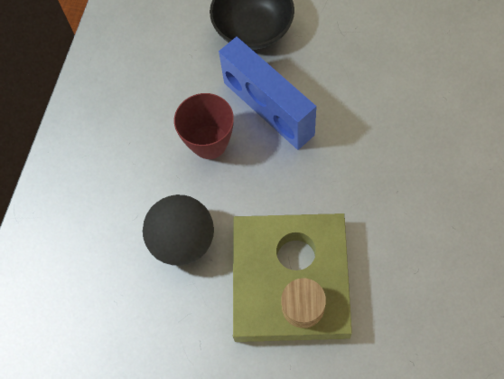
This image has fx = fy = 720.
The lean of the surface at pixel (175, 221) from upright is 83°.
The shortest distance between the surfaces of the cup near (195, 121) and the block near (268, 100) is 0.031 m.
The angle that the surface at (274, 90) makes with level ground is 0°.
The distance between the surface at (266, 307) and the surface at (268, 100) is 0.202 m.
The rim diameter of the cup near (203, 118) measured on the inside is 0.056 m.
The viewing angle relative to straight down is 23°.
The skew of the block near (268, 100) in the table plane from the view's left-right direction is 47°.
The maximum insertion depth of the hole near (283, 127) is 0.004 m.
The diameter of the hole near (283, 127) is 0.031 m.
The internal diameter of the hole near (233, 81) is 0.026 m.
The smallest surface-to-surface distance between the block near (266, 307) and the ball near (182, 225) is 0.019 m.
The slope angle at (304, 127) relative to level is 90°.
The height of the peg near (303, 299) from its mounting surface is 0.024 m.
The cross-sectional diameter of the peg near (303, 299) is 0.039 m.
